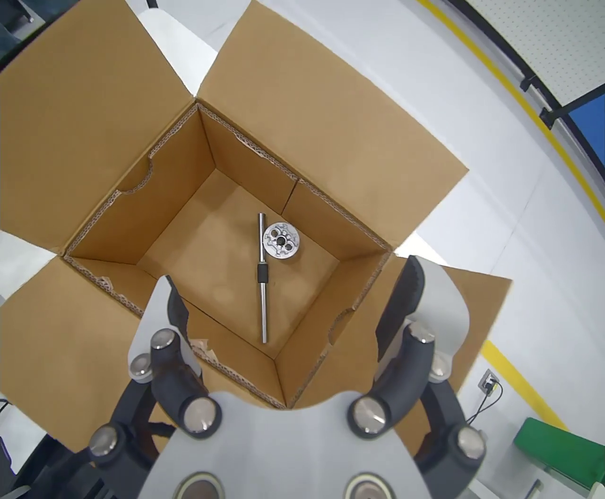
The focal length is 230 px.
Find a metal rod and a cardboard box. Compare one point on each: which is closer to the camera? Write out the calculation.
Metal rod: pixel (263, 271), depth ≈ 39.7 cm
Cardboard box: pixel (137, 179), depth ≈ 26.8 cm
Depths: 26.8 < 39.7
Closer: cardboard box
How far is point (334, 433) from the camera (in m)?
0.058
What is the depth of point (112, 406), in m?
0.208
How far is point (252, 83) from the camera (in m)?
0.253
